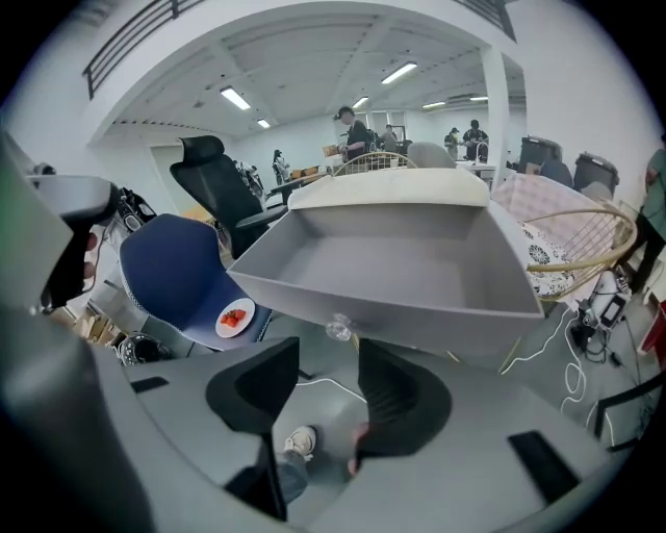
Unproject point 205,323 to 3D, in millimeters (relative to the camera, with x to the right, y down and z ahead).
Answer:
(-482, 226, 483)

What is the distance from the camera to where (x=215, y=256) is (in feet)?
2.182

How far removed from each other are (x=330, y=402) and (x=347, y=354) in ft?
0.779

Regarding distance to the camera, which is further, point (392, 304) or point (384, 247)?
point (384, 247)

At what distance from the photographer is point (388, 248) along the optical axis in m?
0.184

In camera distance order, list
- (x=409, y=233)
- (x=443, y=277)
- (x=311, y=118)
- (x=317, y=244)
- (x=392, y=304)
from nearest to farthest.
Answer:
(x=392, y=304)
(x=443, y=277)
(x=409, y=233)
(x=317, y=244)
(x=311, y=118)

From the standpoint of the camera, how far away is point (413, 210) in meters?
0.158

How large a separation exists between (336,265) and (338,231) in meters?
0.057

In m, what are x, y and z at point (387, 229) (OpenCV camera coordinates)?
(0.069, -0.043, 0.188)

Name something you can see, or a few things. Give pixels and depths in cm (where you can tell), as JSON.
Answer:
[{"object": "small clear knob", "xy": [338, 327]}, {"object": "drawer", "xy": [395, 272], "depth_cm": 15.6}]

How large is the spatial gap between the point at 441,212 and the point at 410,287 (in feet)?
0.293

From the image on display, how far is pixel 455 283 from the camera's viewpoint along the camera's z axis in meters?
0.125

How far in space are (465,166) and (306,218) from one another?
9.097ft

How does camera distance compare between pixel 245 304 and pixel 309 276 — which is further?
pixel 245 304

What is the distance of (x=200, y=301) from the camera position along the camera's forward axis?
0.579 metres

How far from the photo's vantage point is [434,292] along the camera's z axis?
0.126 m

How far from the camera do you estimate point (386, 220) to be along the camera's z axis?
18.0 centimetres

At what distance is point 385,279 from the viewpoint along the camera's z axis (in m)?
0.153
